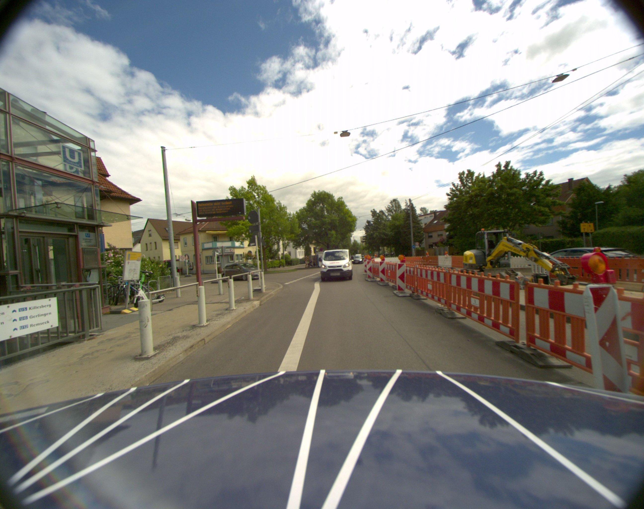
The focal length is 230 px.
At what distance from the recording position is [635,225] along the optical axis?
1447 centimetres

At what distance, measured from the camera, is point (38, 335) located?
358 cm

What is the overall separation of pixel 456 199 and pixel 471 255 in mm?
19485

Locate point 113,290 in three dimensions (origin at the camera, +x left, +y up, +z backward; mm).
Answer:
(7638, -1228, -8239)

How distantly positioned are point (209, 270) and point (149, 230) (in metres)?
21.2

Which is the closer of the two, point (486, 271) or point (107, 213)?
point (486, 271)

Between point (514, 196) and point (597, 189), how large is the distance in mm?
17620

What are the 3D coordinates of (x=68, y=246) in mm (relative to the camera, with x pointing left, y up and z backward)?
(6429, 252, -5710)

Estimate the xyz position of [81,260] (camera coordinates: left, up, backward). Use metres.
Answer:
(6.24, -0.09, -5.84)

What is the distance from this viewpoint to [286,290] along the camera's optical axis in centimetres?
1156

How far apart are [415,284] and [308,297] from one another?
4086mm

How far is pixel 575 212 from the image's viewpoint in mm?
27418

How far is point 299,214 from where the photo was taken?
106 ft

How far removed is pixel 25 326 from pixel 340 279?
13.0 meters

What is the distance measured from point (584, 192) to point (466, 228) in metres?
15.5

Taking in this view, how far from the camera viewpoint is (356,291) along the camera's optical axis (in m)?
10.1

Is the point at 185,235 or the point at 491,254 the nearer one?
the point at 491,254

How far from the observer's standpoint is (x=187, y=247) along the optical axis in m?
38.7

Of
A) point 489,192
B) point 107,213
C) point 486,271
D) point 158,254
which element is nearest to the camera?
point 486,271

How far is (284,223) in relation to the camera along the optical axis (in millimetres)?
26566

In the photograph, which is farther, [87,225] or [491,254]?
[491,254]

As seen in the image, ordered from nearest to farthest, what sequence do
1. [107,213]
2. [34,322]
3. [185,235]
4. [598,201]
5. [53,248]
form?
[34,322]
[53,248]
[107,213]
[598,201]
[185,235]

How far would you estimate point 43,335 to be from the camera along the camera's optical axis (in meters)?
3.66
